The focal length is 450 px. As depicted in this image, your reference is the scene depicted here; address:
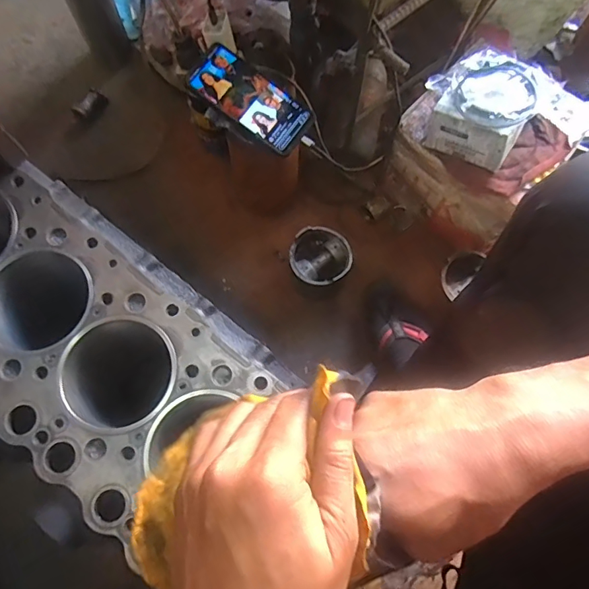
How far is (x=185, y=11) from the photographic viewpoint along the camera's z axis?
31.91 inches

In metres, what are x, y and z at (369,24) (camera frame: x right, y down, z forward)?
(0.086, -0.309, 0.518)

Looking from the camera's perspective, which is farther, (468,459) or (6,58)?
(6,58)

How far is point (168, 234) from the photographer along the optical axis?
2.526ft

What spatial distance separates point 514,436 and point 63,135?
0.89m

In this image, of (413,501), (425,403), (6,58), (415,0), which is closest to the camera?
(413,501)

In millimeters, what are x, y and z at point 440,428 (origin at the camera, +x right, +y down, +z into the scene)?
(75, 69, 234)

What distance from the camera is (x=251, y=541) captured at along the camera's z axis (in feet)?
0.61

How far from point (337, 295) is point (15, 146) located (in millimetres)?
481

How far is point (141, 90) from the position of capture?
851 mm

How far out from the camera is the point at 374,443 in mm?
235

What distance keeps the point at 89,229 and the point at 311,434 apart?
33.5 cm

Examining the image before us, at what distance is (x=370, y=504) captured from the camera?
0.22 m

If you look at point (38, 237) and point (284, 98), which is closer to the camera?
point (38, 237)

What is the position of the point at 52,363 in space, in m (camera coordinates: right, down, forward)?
(-0.213, 0.061, 0.399)

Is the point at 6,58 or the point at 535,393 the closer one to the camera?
the point at 535,393

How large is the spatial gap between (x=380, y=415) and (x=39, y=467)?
291mm

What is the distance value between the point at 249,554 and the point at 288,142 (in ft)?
1.70

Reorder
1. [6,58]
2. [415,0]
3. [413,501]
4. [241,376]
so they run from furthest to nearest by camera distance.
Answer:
[6,58] → [415,0] → [241,376] → [413,501]

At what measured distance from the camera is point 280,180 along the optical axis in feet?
2.20

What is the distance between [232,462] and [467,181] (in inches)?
22.10

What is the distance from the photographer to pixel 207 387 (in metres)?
0.40

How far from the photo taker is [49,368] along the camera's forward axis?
0.40m
